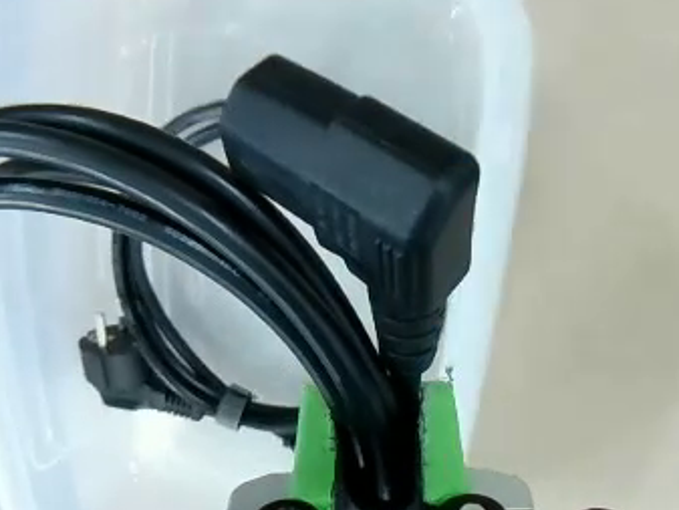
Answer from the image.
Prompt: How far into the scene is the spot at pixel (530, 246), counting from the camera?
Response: approx. 11.8 in

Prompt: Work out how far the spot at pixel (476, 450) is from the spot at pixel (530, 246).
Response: approx. 4.4 in

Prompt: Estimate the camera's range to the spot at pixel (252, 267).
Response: approx. 5.0 in

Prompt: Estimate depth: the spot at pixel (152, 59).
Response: approx. 12.1 in

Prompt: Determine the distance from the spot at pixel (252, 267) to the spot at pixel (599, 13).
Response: approx. 7.6 in

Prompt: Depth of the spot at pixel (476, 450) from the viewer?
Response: approx. 13.7 in

